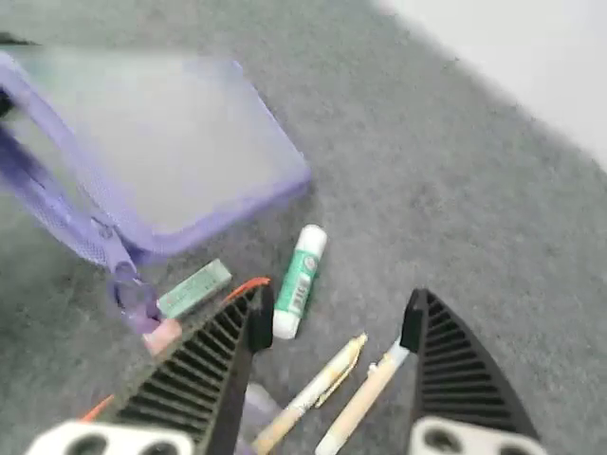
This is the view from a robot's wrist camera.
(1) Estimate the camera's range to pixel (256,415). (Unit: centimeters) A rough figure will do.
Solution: 27 cm
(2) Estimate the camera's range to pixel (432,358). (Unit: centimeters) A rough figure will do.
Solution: 10 cm
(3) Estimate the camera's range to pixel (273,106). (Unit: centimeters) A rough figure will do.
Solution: 38 cm
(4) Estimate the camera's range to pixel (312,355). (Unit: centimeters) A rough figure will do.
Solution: 30 cm
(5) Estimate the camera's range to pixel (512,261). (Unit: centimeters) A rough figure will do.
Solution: 38 cm
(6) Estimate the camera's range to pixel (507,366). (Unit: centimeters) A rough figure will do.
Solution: 33 cm
